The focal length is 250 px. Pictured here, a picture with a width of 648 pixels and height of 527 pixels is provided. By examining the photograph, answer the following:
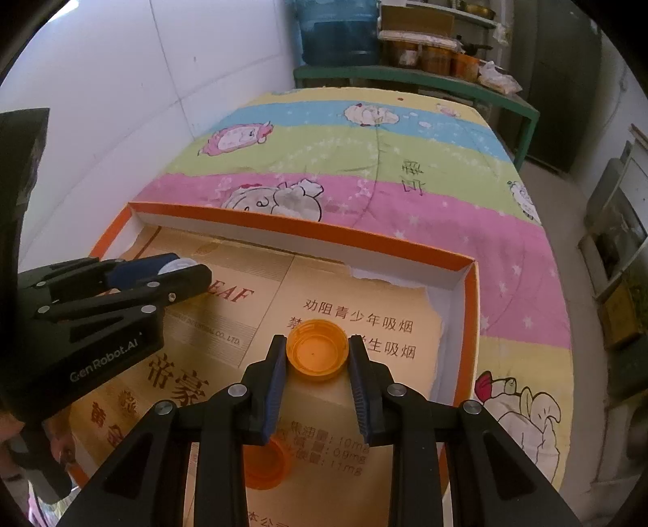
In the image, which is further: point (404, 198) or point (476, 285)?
point (404, 198)

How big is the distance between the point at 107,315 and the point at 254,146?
0.904 ft

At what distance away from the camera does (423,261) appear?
0.438 ft

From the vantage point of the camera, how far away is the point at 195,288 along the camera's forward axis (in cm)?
14.1

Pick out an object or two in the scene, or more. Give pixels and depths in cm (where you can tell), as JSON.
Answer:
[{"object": "white cap", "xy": [178, 266]}, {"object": "orange bottle cap", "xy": [317, 354], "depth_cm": 12.0}]

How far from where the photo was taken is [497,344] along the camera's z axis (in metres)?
0.124

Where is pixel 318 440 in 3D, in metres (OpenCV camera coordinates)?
(0.000, 0.080, 0.104)

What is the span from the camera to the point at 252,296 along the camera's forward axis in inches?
6.07

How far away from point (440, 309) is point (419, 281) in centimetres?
2.1

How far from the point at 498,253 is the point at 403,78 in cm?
69.0

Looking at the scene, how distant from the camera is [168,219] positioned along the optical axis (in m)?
0.191

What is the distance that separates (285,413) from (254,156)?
26.5 cm

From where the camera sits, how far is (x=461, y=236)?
0.172m

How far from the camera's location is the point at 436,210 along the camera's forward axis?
0.189 m

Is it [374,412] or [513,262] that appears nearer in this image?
[374,412]

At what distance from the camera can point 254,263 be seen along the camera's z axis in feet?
0.555

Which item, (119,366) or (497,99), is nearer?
(119,366)

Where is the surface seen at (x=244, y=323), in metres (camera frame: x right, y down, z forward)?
(-0.045, 0.028, 0.143)
